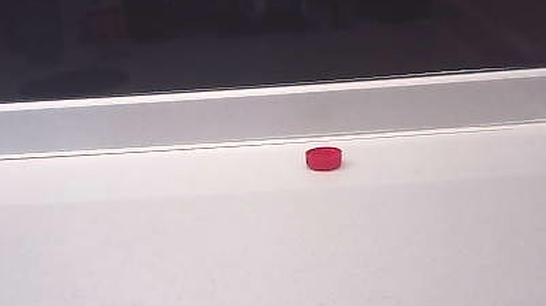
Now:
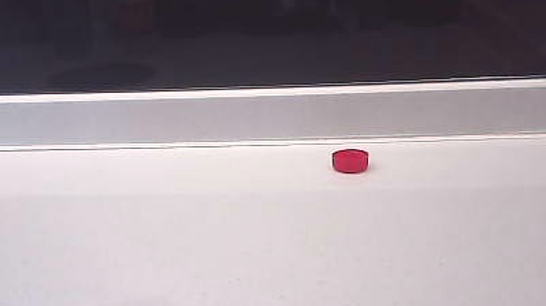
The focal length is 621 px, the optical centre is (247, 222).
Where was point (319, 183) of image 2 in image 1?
[294, 182]
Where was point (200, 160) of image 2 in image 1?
[174, 163]
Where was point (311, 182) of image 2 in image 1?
[285, 181]
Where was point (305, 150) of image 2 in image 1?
[279, 150]
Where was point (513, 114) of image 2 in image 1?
[483, 106]
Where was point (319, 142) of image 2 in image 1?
[292, 141]
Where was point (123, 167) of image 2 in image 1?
[97, 173]
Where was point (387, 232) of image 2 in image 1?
[362, 228]
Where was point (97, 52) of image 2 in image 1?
[67, 58]
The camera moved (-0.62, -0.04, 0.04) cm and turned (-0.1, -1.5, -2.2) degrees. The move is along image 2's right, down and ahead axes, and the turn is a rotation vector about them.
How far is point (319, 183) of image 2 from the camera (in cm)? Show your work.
Same point in image 1: (294, 182)
Lens distortion: small
Corrected for the turn = (294, 182) rotated by (0.1, 1.5, 2.2) degrees = (312, 183)
Disparity in x = 312 − 319 = -7 px, too small to triangulate
Depth ≈ 53.0 cm
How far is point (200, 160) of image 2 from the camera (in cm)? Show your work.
Same point in image 1: (174, 163)
Lens distortion: small
Corrected for the turn = (174, 163) rotated by (0.1, 1.5, 2.2) degrees = (193, 160)
Disparity in x = 193 − 200 = -7 px, too small to triangulate
Depth ≈ 59.9 cm
